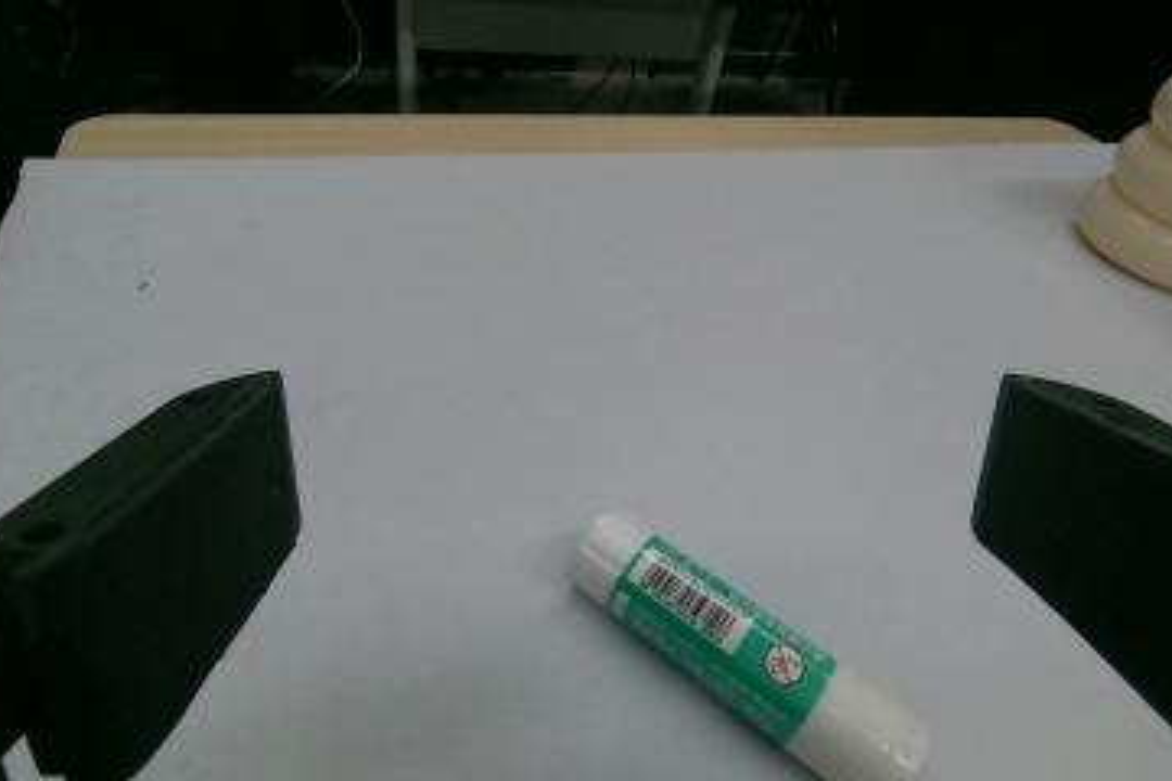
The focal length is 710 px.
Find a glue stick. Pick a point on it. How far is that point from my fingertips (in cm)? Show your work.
Where the fingertips would meet: at (652, 403), depth ≈ 11.2 cm
Glue stick: at (812, 704), depth ≈ 17.5 cm
Forward = object depth - fingertip depth = 17.5 - 11.2 = 6.3 cm
Right of the fingertips ≈ 4.5 cm
Down from the fingertips ≈ 7.6 cm
Total distance = √(forward² + right² + down²) = √(6.3² + 4.5² + 7.6²) = 10.8 cm
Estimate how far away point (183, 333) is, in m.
0.26
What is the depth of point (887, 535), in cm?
24.4
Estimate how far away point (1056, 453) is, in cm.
8.0
